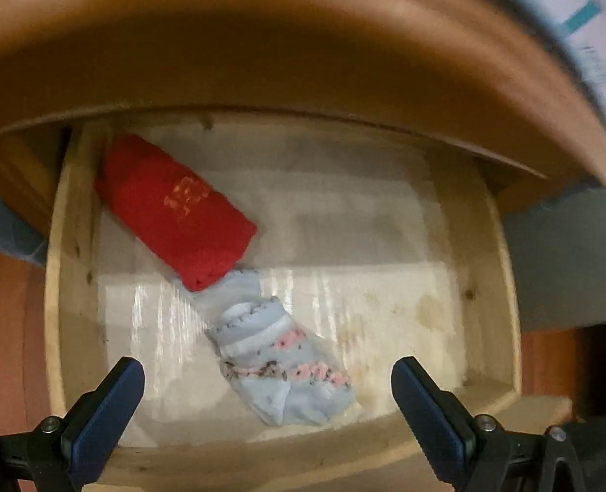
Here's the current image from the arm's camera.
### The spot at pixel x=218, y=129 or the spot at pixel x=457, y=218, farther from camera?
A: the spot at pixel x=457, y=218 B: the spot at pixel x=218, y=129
A: the spot at pixel x=457, y=218

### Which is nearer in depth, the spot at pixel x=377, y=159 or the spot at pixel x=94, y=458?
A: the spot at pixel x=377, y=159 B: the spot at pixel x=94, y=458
B: the spot at pixel x=94, y=458

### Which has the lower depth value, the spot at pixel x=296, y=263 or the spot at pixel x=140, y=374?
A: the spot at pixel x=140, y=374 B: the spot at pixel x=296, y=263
A: the spot at pixel x=140, y=374

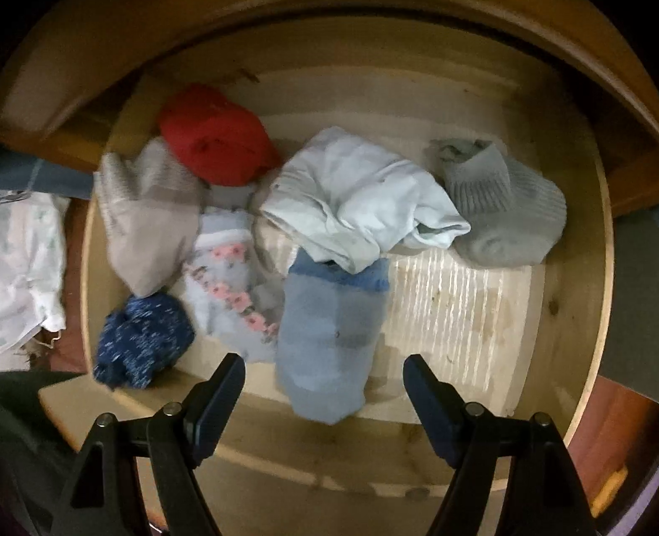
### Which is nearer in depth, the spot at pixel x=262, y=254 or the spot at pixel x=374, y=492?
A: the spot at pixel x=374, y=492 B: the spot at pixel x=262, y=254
A: the spot at pixel x=374, y=492

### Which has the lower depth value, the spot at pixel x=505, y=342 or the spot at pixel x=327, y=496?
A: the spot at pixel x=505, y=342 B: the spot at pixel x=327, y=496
B: the spot at pixel x=327, y=496

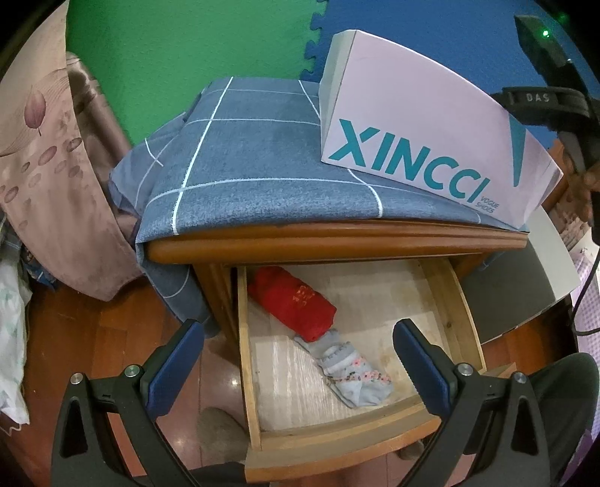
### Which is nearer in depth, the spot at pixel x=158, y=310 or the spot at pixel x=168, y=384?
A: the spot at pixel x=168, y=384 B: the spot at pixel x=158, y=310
A: the spot at pixel x=168, y=384

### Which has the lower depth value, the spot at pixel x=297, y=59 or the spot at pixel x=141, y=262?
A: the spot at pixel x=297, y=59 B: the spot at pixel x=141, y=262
B: the spot at pixel x=141, y=262

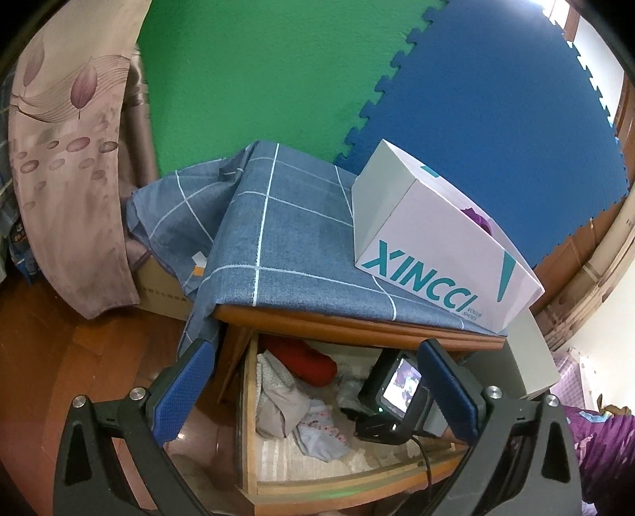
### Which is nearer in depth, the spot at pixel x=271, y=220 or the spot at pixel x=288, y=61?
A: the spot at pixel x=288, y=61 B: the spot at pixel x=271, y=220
B: the spot at pixel x=271, y=220

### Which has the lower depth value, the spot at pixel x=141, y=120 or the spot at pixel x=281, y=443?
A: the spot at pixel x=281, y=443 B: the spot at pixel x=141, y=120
A: the spot at pixel x=281, y=443

